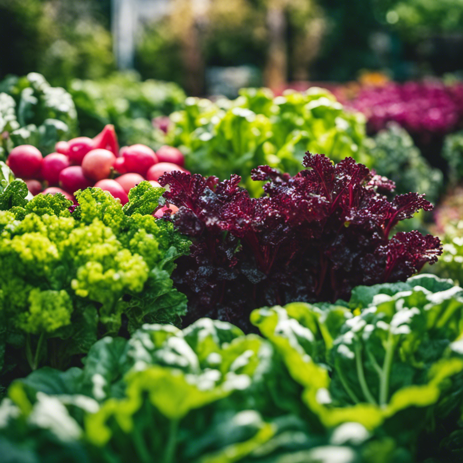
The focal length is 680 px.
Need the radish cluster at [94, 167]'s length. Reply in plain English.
Probably 20 cm.
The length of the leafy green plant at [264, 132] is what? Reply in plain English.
Around 25 cm, longest side.
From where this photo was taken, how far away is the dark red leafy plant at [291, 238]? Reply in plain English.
Estimated at 61 cm.
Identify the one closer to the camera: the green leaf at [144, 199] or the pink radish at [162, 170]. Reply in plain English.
The green leaf, by the look of it.
